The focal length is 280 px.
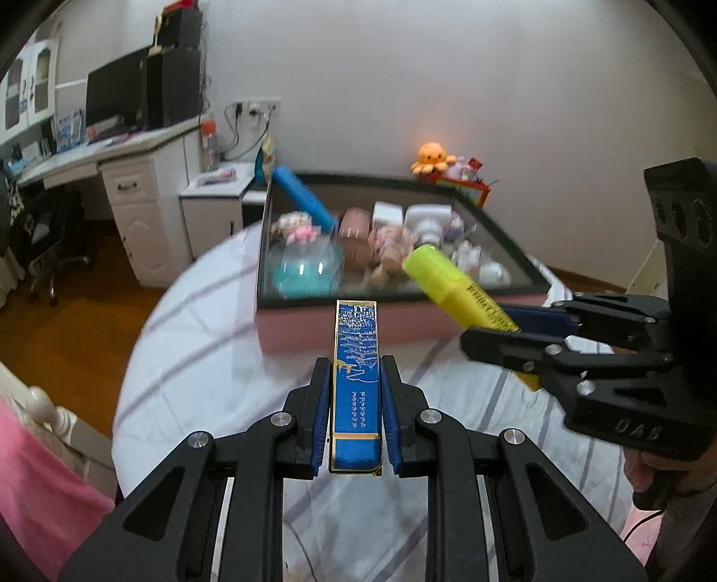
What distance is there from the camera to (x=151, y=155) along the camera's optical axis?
2.320ft

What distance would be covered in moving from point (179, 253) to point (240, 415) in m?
1.194

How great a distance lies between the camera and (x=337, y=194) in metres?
0.362

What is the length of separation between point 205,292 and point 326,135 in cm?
123.3

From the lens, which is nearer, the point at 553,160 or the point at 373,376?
the point at 373,376

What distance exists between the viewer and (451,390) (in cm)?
20.2

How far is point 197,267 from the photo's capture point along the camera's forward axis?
0.261 m

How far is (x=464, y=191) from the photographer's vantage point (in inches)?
46.20

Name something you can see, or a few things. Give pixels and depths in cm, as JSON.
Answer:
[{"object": "blue cylinder", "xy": [305, 197], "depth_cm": 31.5}, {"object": "striped white tablecloth", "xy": [202, 358], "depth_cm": 18.6}, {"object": "pink storage box", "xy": [314, 329], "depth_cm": 19.4}]

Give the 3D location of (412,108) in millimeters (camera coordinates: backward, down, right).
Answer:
(-1094, -899, 291)

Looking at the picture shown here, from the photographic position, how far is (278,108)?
3.543ft

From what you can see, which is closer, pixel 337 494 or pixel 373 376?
pixel 373 376

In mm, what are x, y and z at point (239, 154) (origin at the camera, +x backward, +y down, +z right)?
(-1211, -724, -582)

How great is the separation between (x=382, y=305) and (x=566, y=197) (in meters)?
1.943

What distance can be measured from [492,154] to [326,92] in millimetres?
931

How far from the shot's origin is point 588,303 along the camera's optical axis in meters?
0.128

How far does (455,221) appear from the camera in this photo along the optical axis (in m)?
0.361

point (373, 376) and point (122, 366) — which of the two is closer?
point (373, 376)
